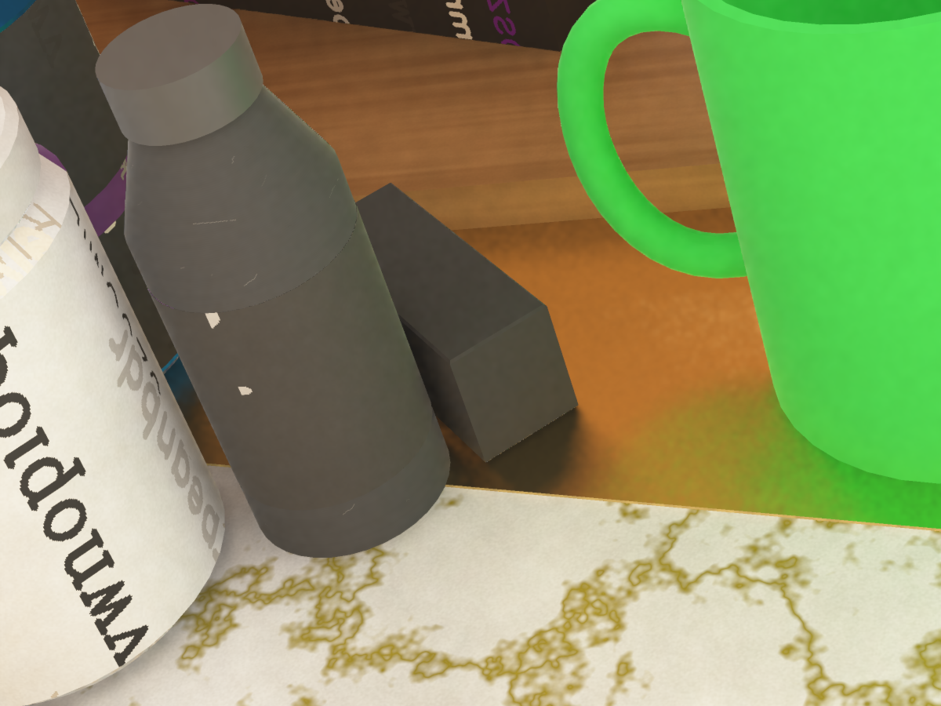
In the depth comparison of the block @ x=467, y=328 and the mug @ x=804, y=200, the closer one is the mug.
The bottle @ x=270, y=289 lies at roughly 16.2 in from the camera.
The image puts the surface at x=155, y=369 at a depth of 17.4 in.
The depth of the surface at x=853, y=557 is 16.3 in.
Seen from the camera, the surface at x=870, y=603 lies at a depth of 15.9 in.
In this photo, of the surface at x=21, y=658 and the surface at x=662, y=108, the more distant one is the surface at x=662, y=108.
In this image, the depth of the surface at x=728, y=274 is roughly 17.9 in.
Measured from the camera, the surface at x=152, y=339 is 20.3 in away.
